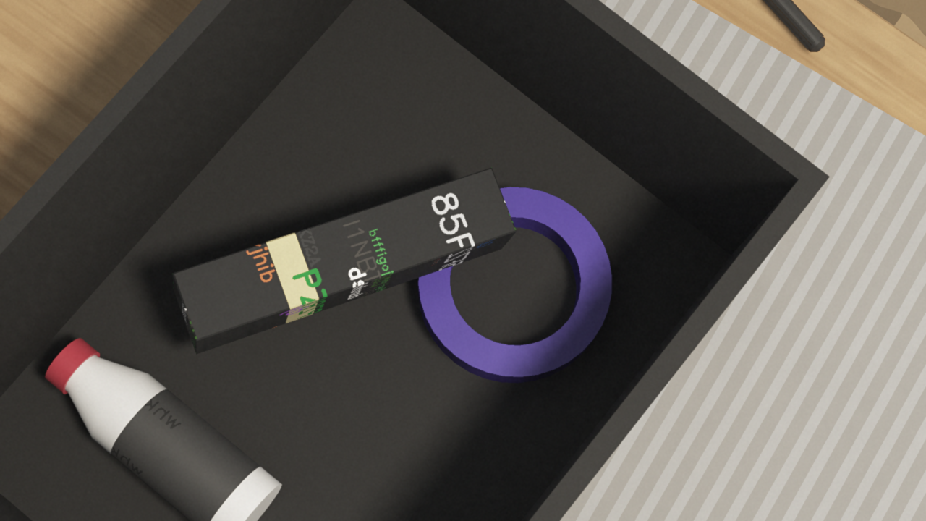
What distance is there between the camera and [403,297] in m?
0.946

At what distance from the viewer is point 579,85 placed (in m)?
0.899

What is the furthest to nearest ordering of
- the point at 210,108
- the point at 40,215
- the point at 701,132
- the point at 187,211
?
the point at 187,211, the point at 210,108, the point at 701,132, the point at 40,215

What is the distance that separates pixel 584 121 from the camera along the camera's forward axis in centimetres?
94.1

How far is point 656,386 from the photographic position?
2.528 feet

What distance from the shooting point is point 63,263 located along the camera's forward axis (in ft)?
2.819

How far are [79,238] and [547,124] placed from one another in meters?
0.290

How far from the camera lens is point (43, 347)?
929mm

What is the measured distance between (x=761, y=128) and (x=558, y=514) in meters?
0.218

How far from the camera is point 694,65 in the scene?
98.8 cm

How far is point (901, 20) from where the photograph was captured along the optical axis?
1650 millimetres

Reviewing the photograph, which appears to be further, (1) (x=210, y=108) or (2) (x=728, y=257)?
(2) (x=728, y=257)

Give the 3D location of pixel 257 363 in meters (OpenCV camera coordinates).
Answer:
(-0.120, 0.060, 0.934)

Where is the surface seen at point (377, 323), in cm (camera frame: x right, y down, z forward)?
(-5.0, 3.7, 94.2)

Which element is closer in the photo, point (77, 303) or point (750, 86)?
point (77, 303)

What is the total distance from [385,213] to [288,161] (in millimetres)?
111

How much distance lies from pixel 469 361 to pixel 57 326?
239 mm
